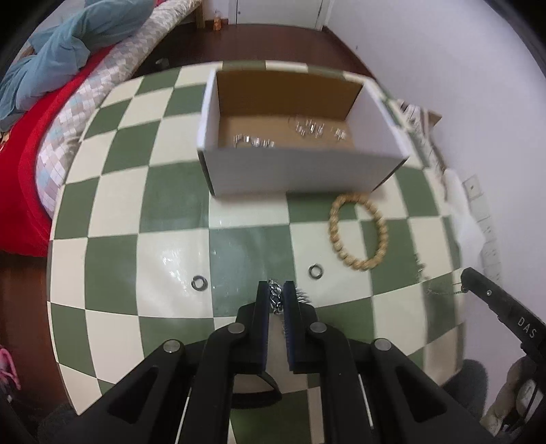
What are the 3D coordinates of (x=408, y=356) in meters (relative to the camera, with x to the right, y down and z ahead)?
(0.159, 0.148, 0.177)

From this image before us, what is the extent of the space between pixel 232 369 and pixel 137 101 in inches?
15.06

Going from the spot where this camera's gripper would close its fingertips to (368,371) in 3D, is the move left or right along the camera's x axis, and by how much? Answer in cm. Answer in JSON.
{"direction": "right", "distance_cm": 3.5}

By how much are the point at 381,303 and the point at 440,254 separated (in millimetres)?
129

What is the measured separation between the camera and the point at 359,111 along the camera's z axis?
22.2cm

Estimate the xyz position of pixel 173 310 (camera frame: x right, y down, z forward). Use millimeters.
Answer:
(-93, 73, 168)

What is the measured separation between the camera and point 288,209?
0.211m

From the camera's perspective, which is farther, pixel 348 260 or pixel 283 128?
pixel 283 128

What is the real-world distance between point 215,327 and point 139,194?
0.164 metres

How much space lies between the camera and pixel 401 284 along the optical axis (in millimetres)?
202

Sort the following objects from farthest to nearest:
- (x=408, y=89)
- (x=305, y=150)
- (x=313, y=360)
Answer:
(x=408, y=89), (x=305, y=150), (x=313, y=360)

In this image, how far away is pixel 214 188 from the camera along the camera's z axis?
0.193 meters

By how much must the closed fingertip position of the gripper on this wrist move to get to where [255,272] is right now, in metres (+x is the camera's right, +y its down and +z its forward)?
(-0.018, 0.002, 0.058)

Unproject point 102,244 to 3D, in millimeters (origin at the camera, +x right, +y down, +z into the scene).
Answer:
(-191, 14, 173)

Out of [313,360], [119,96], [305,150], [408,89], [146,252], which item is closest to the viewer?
[313,360]

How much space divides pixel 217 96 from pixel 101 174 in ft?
0.596

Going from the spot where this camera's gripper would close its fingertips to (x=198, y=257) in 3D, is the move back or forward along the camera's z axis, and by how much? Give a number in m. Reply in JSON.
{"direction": "forward", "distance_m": 0.056}

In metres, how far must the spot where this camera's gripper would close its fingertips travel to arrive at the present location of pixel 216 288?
0.074

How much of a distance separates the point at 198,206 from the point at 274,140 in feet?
0.389

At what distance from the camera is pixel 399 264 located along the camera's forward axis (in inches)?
8.25

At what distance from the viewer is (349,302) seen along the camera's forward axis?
0.190 m

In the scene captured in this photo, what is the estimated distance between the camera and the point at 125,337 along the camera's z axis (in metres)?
0.150

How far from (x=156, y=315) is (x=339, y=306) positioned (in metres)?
0.176

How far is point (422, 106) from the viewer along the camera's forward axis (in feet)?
2.267

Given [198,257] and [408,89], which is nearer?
[198,257]

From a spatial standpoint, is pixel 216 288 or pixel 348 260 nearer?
pixel 216 288

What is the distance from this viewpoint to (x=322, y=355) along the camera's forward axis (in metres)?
0.066
